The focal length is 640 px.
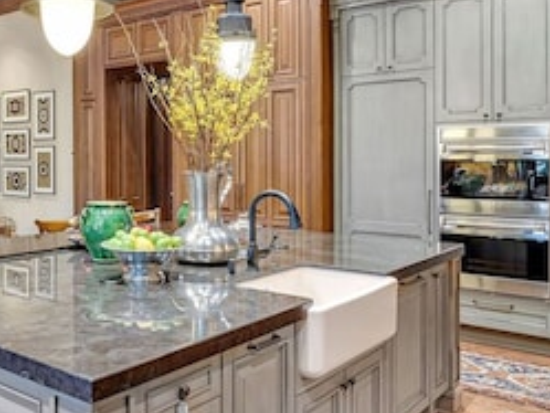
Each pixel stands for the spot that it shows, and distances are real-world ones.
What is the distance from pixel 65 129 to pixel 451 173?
4027mm

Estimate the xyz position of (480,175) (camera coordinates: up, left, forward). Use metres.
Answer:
(0.22, -1.28, 4.67)

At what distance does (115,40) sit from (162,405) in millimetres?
5035

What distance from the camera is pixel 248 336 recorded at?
177cm

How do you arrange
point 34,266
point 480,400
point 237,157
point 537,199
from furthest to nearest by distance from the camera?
point 237,157 → point 537,199 → point 480,400 → point 34,266

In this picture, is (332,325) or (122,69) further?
(122,69)

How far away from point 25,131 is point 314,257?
5.19 m

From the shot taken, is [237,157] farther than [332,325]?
Yes

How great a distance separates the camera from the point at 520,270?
4.63 meters

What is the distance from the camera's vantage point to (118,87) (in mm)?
6065

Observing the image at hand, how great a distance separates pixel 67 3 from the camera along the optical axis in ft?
7.09

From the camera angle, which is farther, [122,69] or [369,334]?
[122,69]

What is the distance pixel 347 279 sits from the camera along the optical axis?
265cm

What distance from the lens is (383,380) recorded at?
269 centimetres

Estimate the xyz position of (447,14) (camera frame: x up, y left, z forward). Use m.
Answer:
(1.32, -1.11, 4.70)

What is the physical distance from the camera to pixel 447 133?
4.72 metres

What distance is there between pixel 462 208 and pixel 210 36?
219cm

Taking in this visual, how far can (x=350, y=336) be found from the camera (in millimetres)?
2188

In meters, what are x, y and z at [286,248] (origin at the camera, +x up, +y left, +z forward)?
(-0.20, -0.03, 3.22)

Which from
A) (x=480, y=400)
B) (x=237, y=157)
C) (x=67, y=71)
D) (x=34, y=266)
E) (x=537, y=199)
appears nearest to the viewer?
(x=34, y=266)

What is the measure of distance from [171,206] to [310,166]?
1.81 meters

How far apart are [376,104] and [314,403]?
318 centimetres

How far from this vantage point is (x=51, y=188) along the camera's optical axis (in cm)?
693
